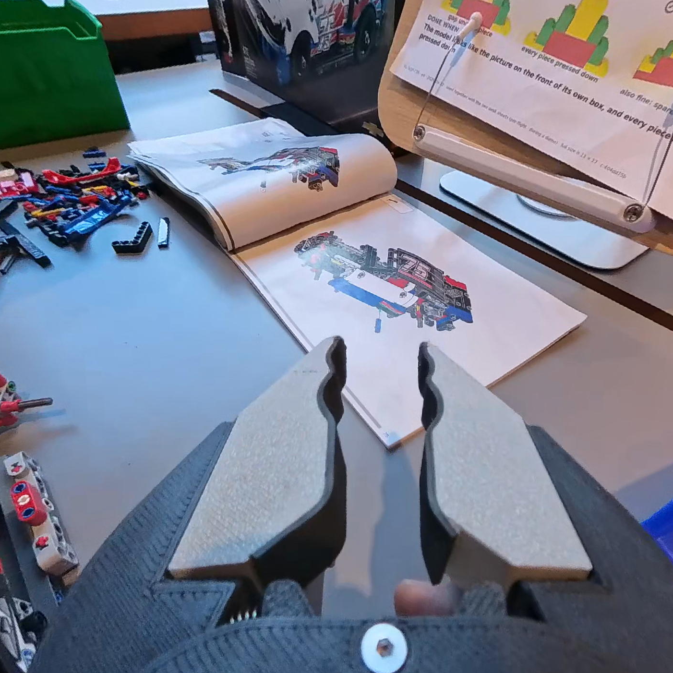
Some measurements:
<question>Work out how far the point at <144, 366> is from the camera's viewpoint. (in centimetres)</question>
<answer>28.0</answer>
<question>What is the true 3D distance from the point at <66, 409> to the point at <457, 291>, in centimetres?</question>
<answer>28.7</answer>
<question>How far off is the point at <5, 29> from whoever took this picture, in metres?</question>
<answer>0.632</answer>
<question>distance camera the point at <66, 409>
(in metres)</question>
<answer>0.257</answer>
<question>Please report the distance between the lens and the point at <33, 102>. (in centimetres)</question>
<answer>52.9</answer>
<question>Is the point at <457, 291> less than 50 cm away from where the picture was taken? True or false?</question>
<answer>true</answer>
